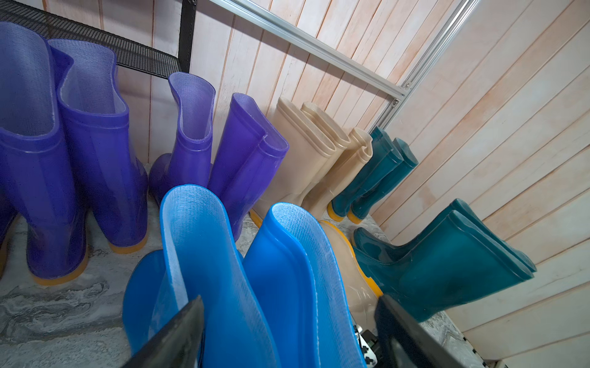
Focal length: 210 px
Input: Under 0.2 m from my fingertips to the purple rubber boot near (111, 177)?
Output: No.
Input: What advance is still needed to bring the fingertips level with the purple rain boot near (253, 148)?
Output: Approx. 239 mm.
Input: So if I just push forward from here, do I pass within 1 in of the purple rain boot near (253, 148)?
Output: No.
